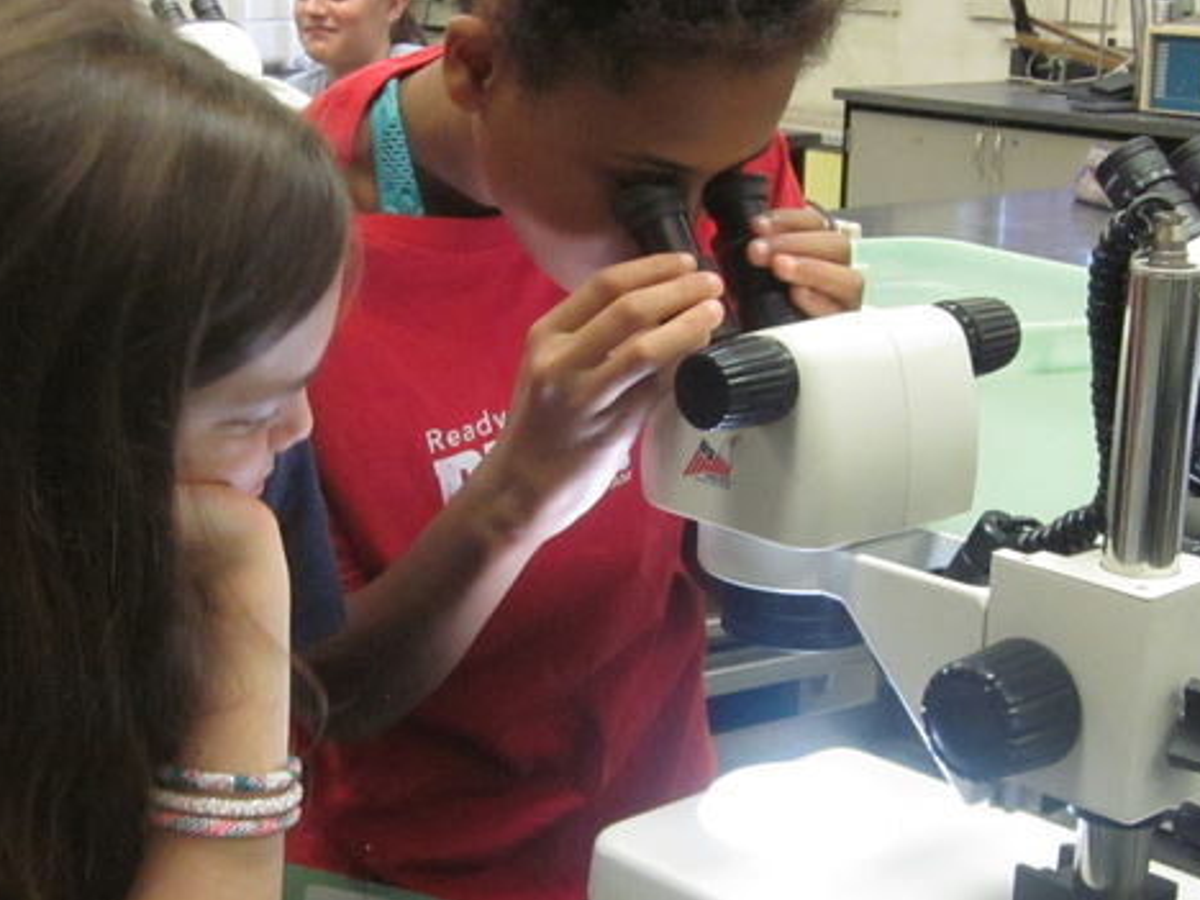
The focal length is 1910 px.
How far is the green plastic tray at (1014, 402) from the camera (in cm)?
133.0
